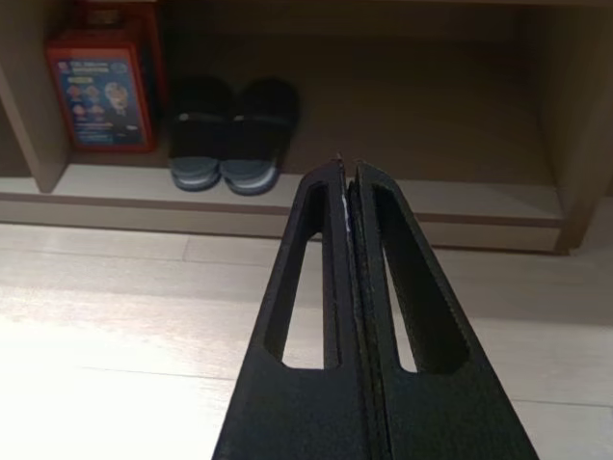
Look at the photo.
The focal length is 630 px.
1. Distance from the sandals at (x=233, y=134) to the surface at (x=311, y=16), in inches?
15.0 in
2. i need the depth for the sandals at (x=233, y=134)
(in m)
1.014 m
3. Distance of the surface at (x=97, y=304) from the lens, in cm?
91.9 cm
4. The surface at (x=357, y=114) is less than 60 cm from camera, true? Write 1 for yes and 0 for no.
0
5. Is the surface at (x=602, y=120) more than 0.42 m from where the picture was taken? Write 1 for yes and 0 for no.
1
